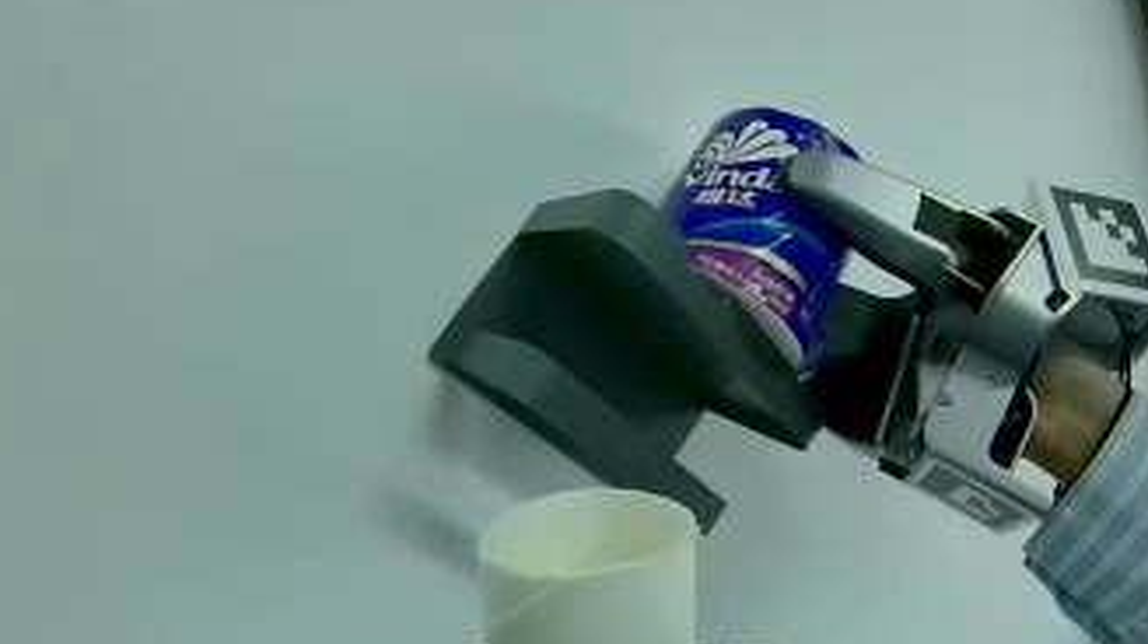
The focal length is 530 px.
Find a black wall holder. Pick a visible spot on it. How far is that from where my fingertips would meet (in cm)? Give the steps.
Where the fingertips would meet: pixel (617, 639), depth ≈ 11.0 cm
Black wall holder: pixel (593, 327), depth ≈ 28.7 cm
Forward = object depth - fingertip depth = 28.7 - 11.0 = 17.7 cm
Right of the fingertips ≈ -0.1 cm
Down from the fingertips ≈ -9.1 cm
Distance = √(forward² + right² + down²) = √(17.7² + (-0.1)² + (-9.1)²) = 19.9 cm
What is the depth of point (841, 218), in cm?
21.2
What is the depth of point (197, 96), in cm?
17.7
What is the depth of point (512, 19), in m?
0.229
